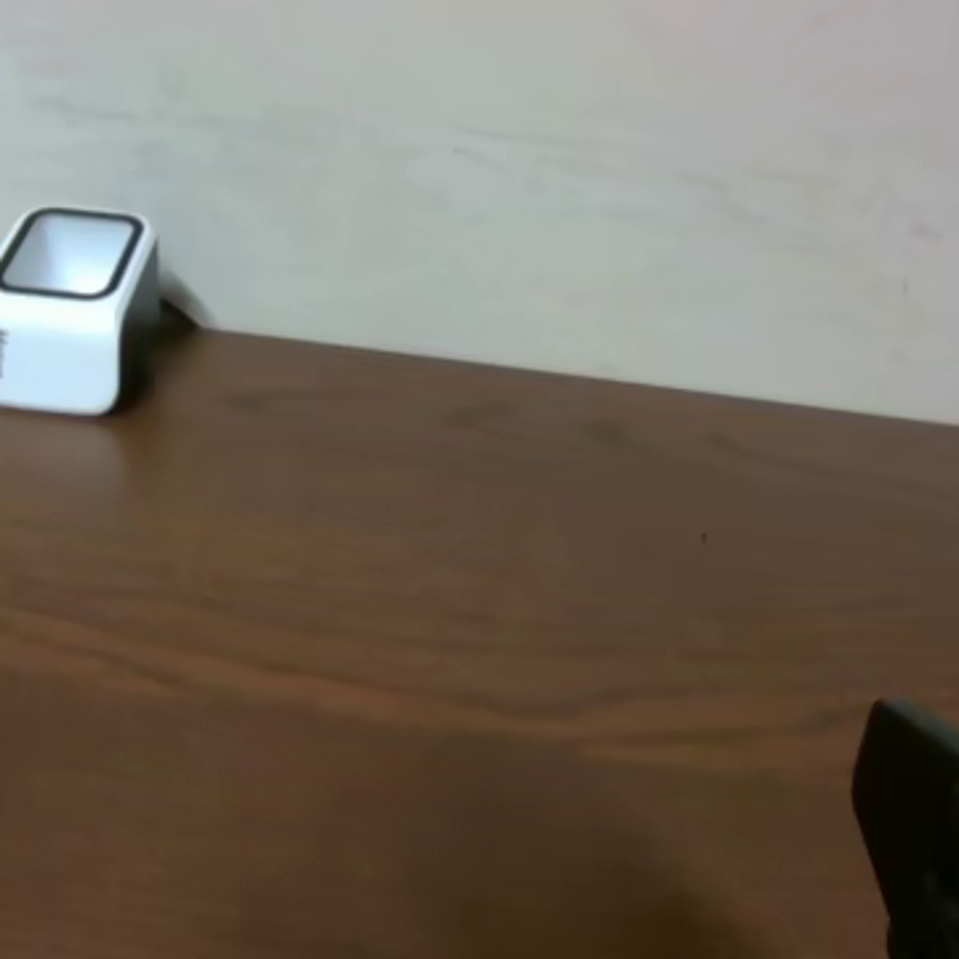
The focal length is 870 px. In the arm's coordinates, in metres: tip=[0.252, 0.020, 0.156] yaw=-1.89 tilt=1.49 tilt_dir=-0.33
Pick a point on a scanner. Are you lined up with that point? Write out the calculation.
Scanner: pixel (59, 315)
Spot straight below the gripper: below the image
Offset right in the image ~ -0.181 m
Offset up in the image ~ 0.386 m
Image right, in the arm's axes = (cos(yaw), sin(yaw)) = (cos(-1.89), sin(-1.89)) = (-0.314, -0.949)
Image up, in the arm's axes = (-sin(yaw), cos(yaw)) = (0.949, -0.314)
Move = offset right * image right + offset up * image up = -0.181 * (-0.314, -0.949) + 0.386 * (0.949, -0.314) = (0.423, 0.051) m
New position = tip + move = (0.252, 0.020) + (0.423, 0.051) = (0.675, 0.071) m
Length of the move = sqrt(0.423**2 + 0.051**2) = 0.426 m
Lined up (within 0.02 m)? 0.426 >= 0.02, so no
